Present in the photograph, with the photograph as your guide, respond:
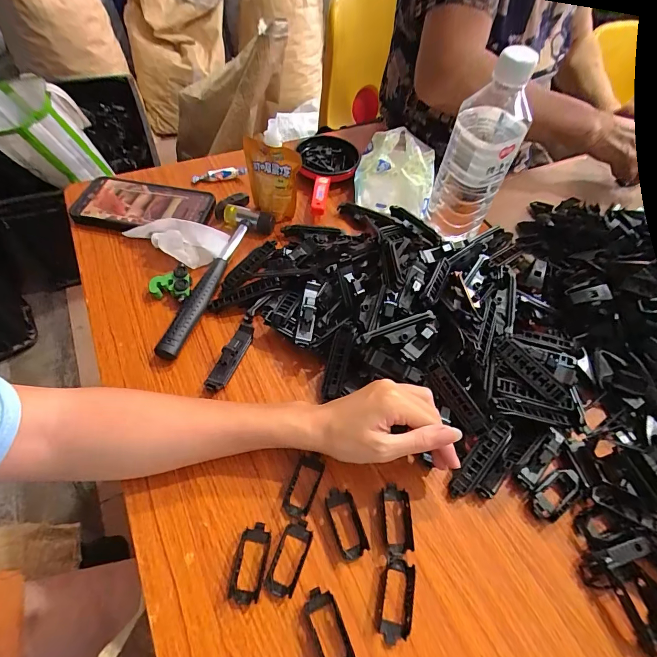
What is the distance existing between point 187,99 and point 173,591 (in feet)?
5.004

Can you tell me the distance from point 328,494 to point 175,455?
12.6cm

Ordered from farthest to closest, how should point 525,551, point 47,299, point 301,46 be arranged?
point 301,46 → point 47,299 → point 525,551

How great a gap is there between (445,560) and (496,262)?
12.60 inches

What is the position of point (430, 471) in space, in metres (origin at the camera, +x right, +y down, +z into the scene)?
(0.089, 0.124, 0.326)

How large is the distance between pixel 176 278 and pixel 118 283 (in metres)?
0.072

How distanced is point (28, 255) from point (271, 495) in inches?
48.06

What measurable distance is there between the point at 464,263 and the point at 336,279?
0.145 m

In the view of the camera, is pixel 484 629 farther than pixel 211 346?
No

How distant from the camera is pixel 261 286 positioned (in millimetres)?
399

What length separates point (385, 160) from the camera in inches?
19.05

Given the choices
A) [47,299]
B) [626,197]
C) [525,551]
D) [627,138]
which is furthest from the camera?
[47,299]

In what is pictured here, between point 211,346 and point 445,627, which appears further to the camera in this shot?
point 211,346

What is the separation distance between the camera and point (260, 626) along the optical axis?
0.260 metres

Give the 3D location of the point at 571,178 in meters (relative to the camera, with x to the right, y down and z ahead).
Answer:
(0.389, -0.241, 0.600)

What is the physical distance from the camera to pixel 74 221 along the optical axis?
1.514 feet

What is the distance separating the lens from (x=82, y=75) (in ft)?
4.106

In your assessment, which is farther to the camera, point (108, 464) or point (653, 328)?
point (653, 328)

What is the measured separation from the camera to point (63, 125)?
90.9cm

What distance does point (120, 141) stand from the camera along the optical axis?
4.261 feet

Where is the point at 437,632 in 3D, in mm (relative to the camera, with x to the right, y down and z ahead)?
(77, 216, 266)

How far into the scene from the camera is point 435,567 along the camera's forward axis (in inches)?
11.29

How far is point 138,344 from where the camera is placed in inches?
14.77
